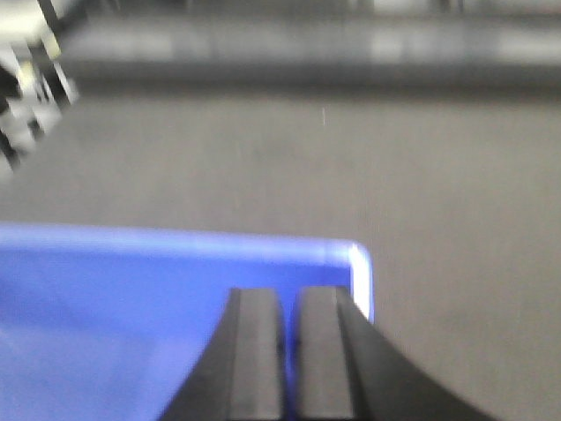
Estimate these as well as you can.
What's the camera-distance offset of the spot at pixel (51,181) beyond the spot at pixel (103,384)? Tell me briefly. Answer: Just about 26.4 cm.
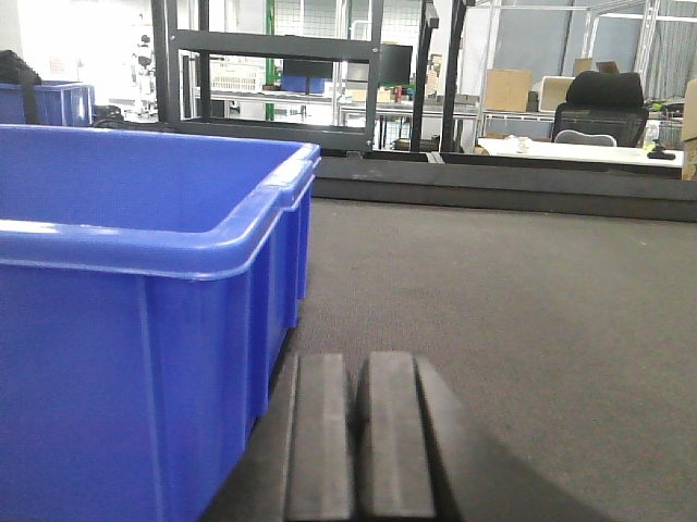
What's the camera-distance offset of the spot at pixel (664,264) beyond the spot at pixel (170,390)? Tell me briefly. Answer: Just about 54.4 cm.
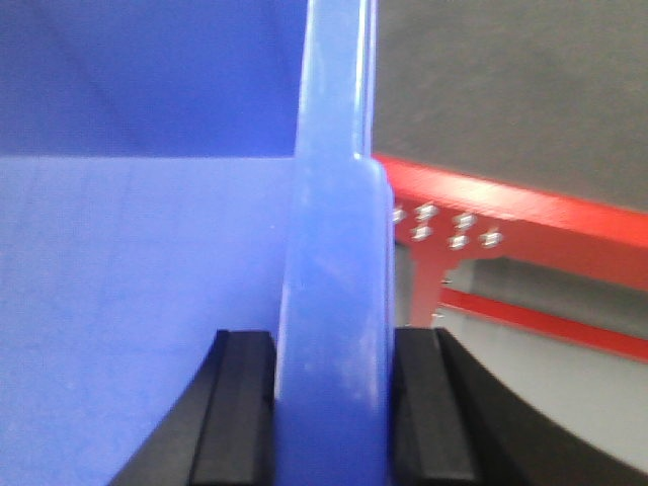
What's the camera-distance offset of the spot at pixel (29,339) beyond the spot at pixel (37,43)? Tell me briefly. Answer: Just about 4.8 cm.
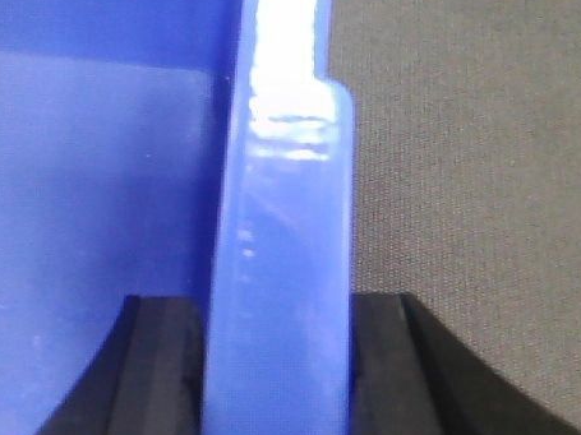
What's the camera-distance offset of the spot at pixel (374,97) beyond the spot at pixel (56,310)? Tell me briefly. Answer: Just about 8.4 cm.
